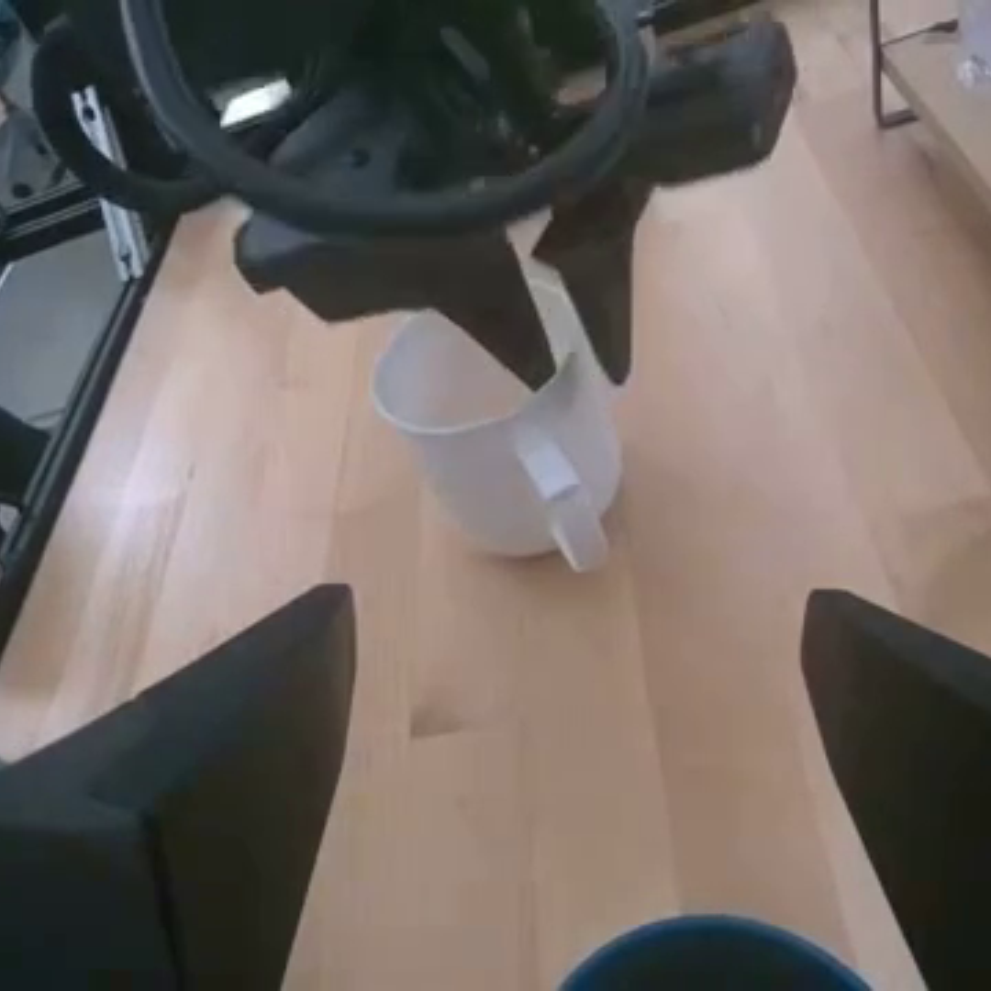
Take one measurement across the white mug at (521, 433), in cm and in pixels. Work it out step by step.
Real size ≈ 7.8 cm
Edge pixels: (425, 474), (608, 397)
Apparent size = √((608 - 425)² + (474 - 397)²) = 199 px
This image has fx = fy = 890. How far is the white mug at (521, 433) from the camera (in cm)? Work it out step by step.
Depth = focal length · real size / apparent size = 890 · 7.8 / 199 = 34.9 cm
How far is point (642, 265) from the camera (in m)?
0.493
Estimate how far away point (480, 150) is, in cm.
22.2
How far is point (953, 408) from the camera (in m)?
0.362
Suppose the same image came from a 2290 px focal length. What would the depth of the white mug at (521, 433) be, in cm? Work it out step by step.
Depth = focal length · real size / apparent size = 2290 · 7.8 / 199 = 89.8 cm
